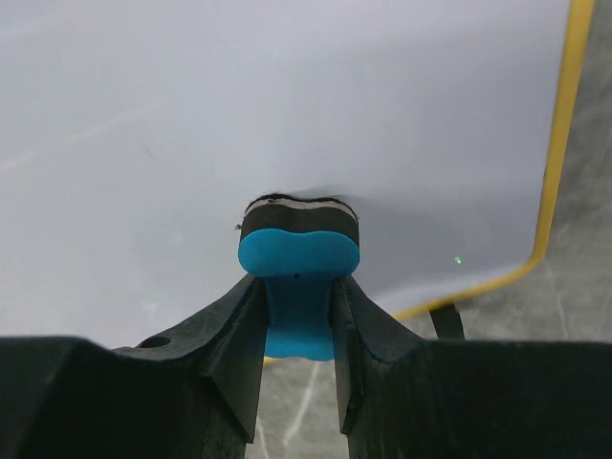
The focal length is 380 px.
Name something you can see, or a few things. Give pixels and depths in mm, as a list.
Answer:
- eraser (298, 253): 111 mm

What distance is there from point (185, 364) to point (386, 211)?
103 millimetres

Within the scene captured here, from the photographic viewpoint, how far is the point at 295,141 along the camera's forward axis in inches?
4.56

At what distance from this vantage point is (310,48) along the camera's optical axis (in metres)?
0.10

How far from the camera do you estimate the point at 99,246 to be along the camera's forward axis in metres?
0.13

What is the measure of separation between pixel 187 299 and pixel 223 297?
51mm

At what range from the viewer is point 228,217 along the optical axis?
0.425 feet

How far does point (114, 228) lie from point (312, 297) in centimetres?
7.2

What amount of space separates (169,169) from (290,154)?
1.47 inches

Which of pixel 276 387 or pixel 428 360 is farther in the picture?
pixel 276 387

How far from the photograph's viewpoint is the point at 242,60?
0.10 metres

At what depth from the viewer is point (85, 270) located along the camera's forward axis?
13.6 centimetres

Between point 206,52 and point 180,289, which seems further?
point 180,289

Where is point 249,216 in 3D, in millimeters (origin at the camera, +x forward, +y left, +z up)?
(116, 20, 3)

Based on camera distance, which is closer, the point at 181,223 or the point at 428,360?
the point at 428,360

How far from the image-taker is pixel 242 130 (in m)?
0.11

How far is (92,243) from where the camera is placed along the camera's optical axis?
13.0cm

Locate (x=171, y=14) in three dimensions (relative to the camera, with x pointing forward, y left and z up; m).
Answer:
(0.089, 0.034, 0.051)
